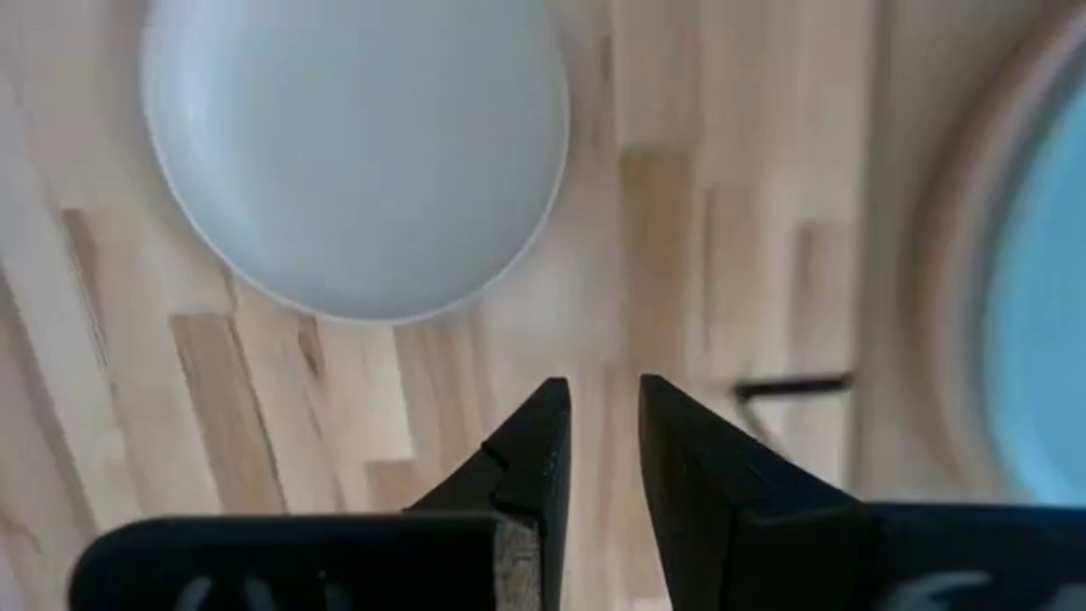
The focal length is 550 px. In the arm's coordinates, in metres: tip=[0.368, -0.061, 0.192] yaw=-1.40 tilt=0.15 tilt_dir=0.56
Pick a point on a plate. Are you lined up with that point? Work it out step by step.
Plate: pixel (360, 117)
Going straight down, the gripper lands at: (594, 261)
Gap right in the picture ≈ -0.121 m
Gap up in the picture ≈ 0.075 m
Picture right, in the arm's axes = (cos(yaw), sin(yaw)) = (cos(-1.40), sin(-1.40)) = (0.170, -0.985)
Picture up, in the arm's axes = (-sin(yaw), cos(yaw)) = (0.985, 0.170)
Move = gap right × picture right + gap up × picture up = -0.121 × (0.170, -0.985) + 0.075 × (0.985, 0.170) = (0.053, 0.132) m
Target = tip + move = (0.368, -0.061) + (0.053, 0.132) = (0.421, 0.071) m
Distance to move = √(0.053² + 0.132²) = 0.142 m
Lined up (within 0.02 m)? 0.142 ≥ 0.02, so no
